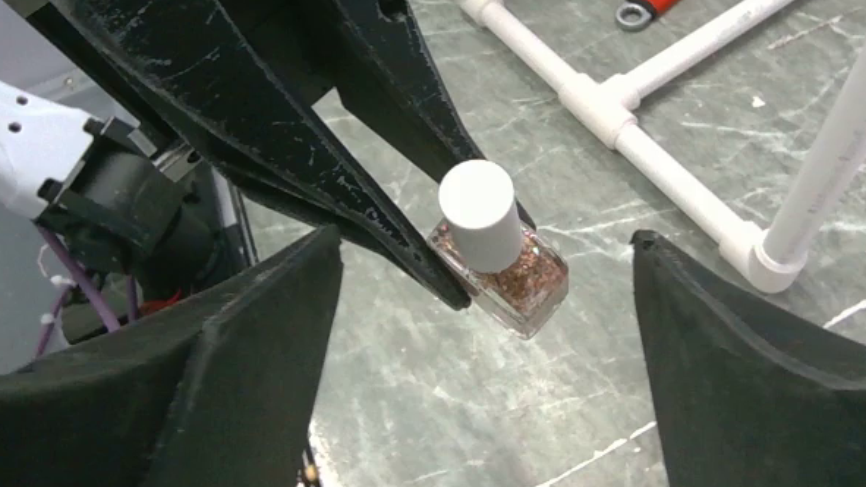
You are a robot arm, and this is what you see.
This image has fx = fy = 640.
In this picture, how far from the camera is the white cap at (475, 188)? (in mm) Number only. 134
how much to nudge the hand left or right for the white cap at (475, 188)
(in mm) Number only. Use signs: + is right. -1
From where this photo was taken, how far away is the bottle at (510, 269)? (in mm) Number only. 161
